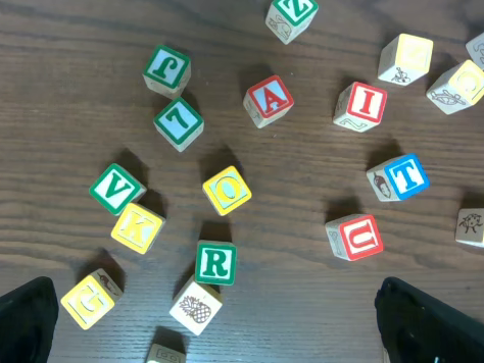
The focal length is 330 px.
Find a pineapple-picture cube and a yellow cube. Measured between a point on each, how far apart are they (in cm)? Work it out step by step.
Pineapple-picture cube: pixel (198, 301), depth ≈ 25.0 cm
Yellow cube: pixel (226, 189), depth ≈ 25.9 cm
Gap in the image plane ≈ 8.7 cm
Depth gap = 25.9 − 25.0 = 0.9 cm
Total distance = √(gap in the image plane² + depth gap²) = √(8.7² + 0.9²) = 8.7 cm
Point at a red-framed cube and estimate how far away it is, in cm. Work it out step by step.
Position in the image: (269, 102)
Edge pixels: (258, 84), (277, 119)
Span in pixels = √((277 − 258)² + (119 − 84)²) = 40 px
Actual span ≈ 3.2 cm
Depth = focal length × actual span ÷ span in pixels = 330 × 3.2 ÷ 40 = 26.4 cm
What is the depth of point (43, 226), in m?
0.279
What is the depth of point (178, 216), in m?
0.285
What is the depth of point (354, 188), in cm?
29.5
